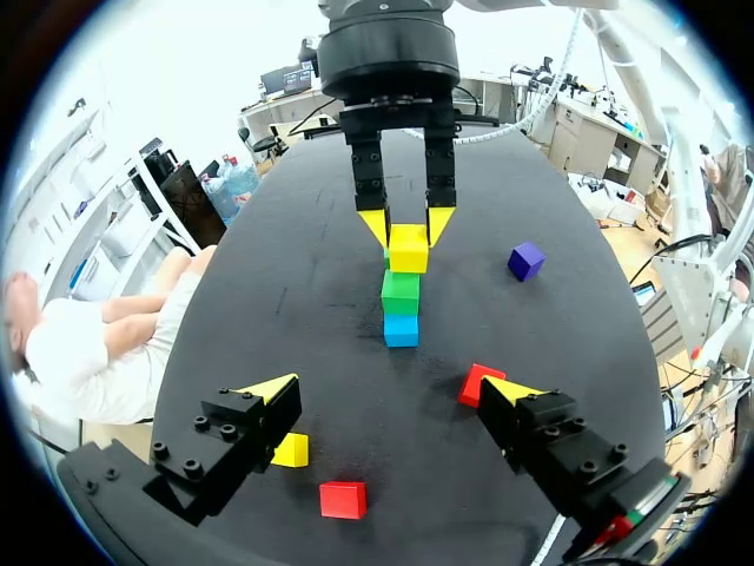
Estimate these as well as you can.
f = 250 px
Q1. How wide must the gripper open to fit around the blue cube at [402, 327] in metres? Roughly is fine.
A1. 0.03m.

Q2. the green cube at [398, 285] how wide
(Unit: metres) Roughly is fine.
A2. 0.03m.

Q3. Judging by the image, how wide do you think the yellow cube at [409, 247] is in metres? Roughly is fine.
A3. 0.03m.

